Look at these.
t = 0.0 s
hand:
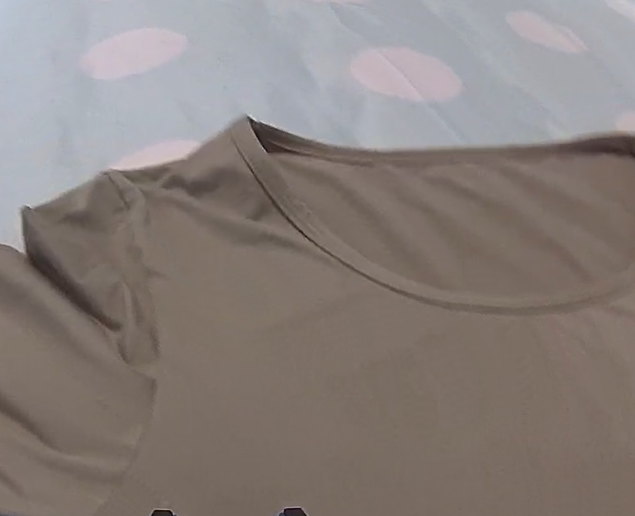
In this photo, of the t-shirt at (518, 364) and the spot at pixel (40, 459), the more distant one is the t-shirt at (518, 364).
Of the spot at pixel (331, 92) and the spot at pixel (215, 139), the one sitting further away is the spot at pixel (331, 92).
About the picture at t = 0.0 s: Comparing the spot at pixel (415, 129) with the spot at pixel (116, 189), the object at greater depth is the spot at pixel (415, 129).
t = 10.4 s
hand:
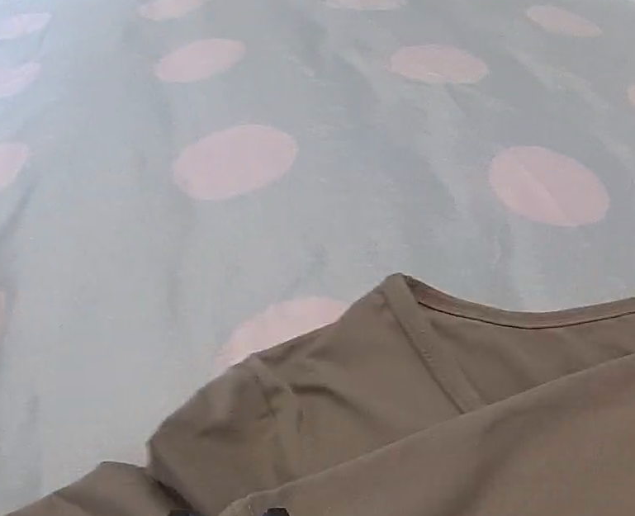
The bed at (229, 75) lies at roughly 0.440 metres from the camera.
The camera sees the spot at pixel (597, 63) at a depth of 0.458 metres.
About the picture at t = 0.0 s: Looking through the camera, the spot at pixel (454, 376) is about 0.232 metres away.
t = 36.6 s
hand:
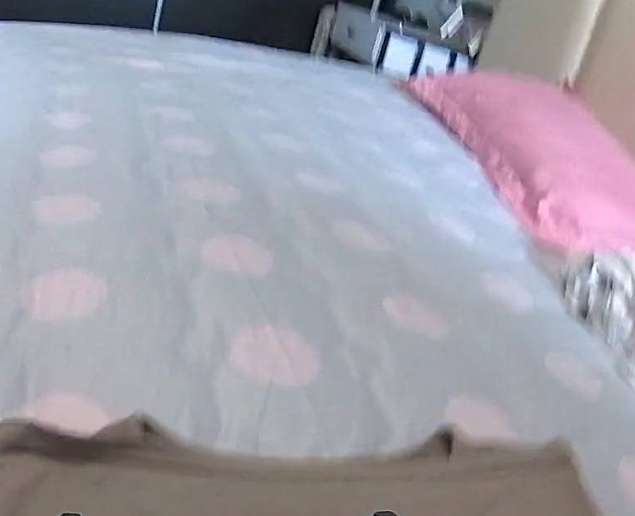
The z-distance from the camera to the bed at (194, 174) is 0.748 metres.
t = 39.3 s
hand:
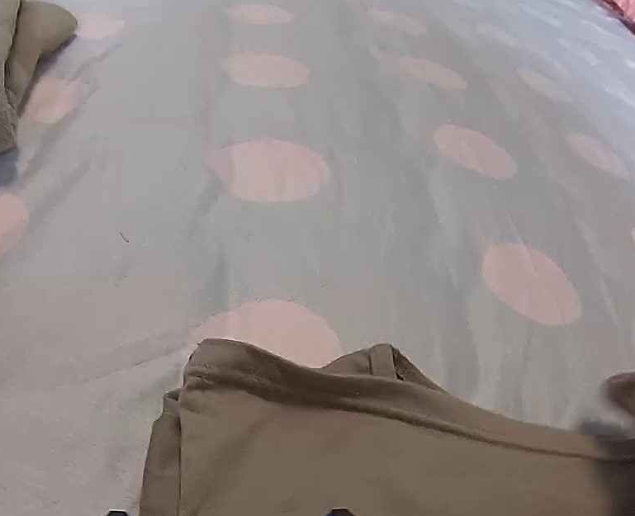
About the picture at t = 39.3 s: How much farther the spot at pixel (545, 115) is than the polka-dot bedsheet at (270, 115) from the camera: 0.160 metres.
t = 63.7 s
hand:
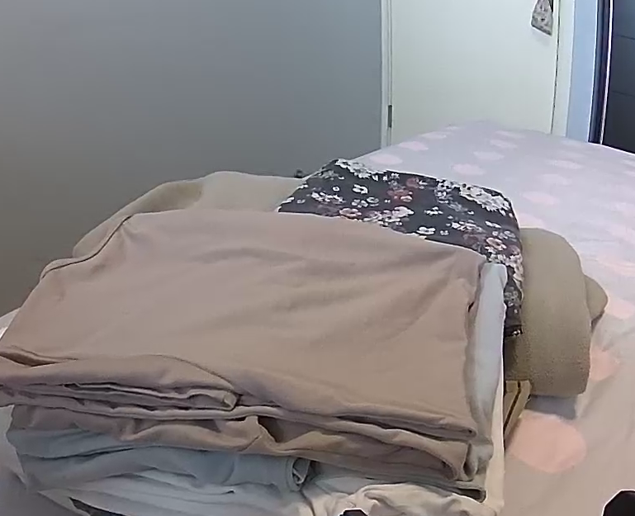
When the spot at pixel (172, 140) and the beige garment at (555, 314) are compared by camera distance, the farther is the spot at pixel (172, 140).
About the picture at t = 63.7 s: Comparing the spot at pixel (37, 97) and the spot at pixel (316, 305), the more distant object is the spot at pixel (37, 97).
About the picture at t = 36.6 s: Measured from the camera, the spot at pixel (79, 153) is 0.717 metres away.
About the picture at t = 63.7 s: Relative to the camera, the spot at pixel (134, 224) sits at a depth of 0.447 metres.
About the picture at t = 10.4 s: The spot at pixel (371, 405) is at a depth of 0.228 metres.
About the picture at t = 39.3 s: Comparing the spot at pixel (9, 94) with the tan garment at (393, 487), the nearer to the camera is the tan garment at (393, 487).
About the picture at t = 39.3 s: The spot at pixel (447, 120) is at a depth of 0.511 metres.
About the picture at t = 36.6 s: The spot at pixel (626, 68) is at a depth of 1.414 metres.
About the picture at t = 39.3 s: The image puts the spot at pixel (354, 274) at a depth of 0.326 metres.
